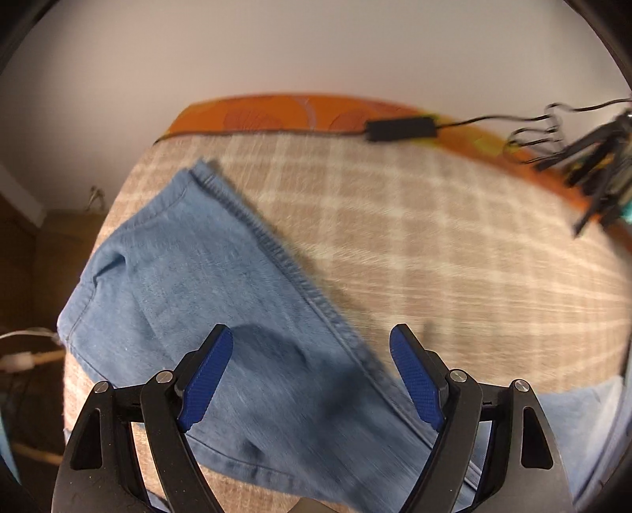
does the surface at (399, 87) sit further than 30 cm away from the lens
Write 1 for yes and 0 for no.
0
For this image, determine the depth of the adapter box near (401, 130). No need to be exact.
18 cm
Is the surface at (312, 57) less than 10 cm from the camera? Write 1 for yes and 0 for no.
0
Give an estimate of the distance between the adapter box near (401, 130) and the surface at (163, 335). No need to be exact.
24 cm
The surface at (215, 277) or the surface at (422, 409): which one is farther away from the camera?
The surface at (215, 277)
